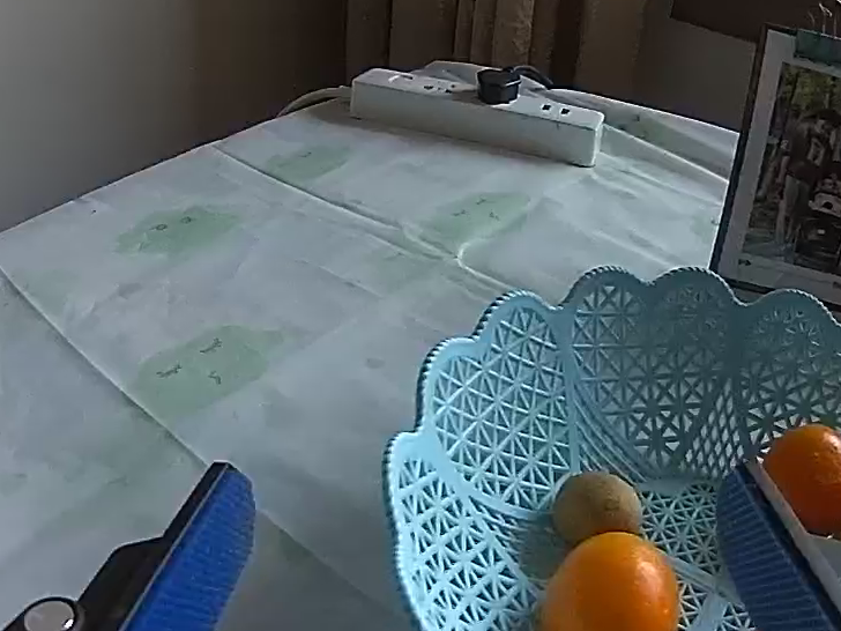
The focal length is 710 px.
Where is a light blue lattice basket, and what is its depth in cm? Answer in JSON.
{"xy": [662, 383], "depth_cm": 26.2}
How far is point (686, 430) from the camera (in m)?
0.258
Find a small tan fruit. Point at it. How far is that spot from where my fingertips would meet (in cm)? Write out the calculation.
Where the fingertips would meet: at (478, 472), depth ~ 13.1 cm
Small tan fruit: at (592, 502), depth ~ 20.6 cm
Forward = object depth - fingertip depth = 20.6 - 13.1 = 7.5 cm
Right of the fingertips ~ 3.4 cm
Down from the fingertips ~ 3.0 cm
Straight-line distance = sqrt(forward**2 + right**2 + down**2) = sqrt(7.5**2 + 3.4**2 + 3.0**2) = 8.8 cm
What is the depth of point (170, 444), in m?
0.233
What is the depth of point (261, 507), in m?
0.217
